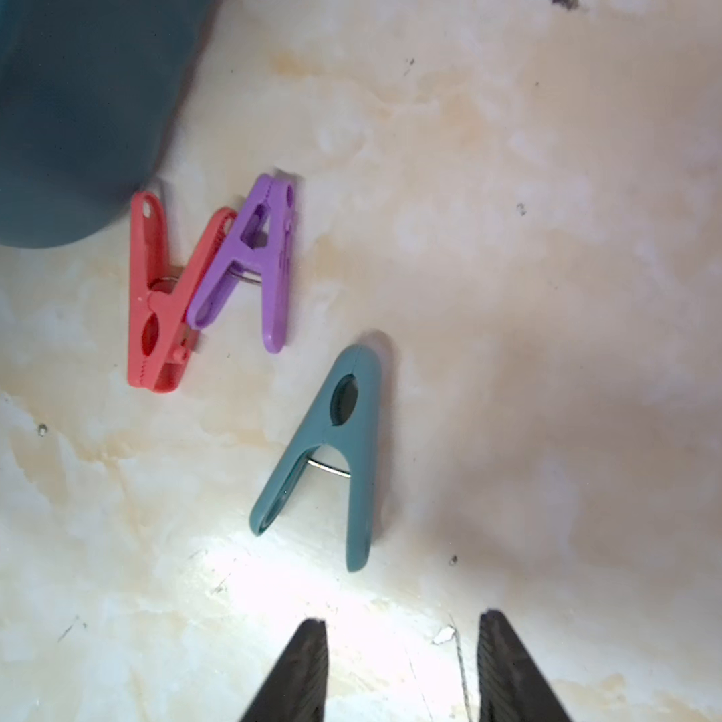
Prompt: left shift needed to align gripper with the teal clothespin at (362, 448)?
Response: Yep.

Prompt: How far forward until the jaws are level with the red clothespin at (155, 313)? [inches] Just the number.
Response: 2.7

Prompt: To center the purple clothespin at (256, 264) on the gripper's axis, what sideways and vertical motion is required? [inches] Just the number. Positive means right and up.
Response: [-1.8, 2.4]

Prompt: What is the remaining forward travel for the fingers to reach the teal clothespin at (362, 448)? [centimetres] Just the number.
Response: 4.3

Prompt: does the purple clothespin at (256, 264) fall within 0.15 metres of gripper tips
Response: Yep.

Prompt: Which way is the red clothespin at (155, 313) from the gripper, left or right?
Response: left

